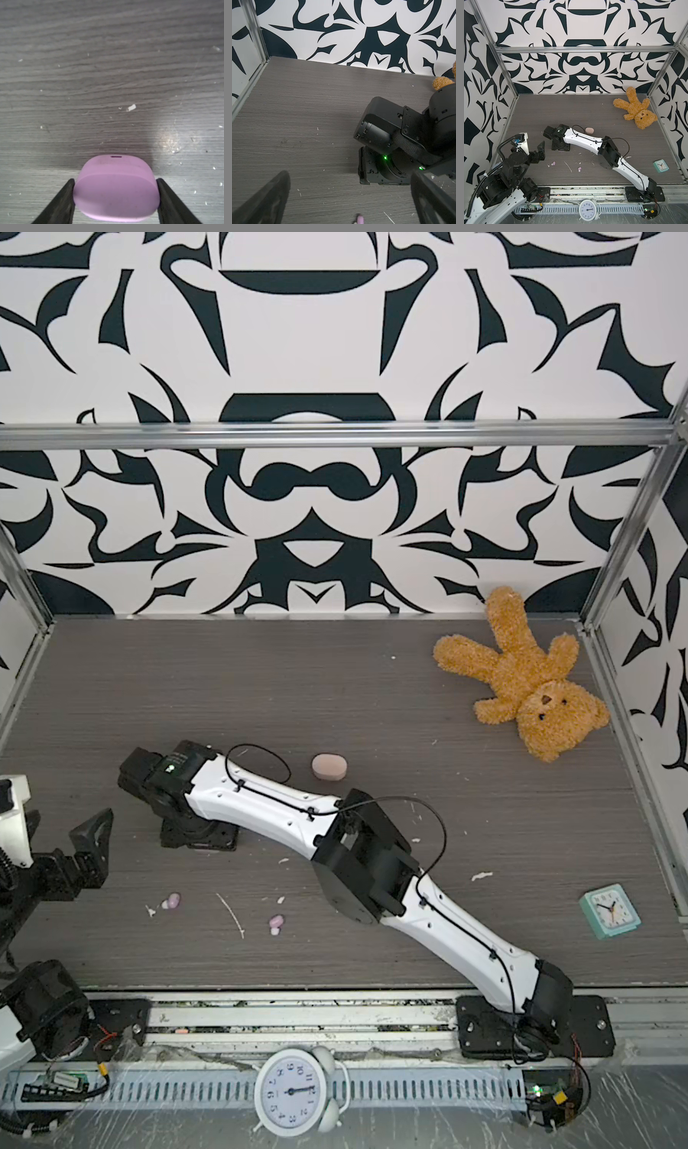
- Estimate the straight-line distance from the gripper tips to the lilac charging case at [115, 190].
- 1.7 cm
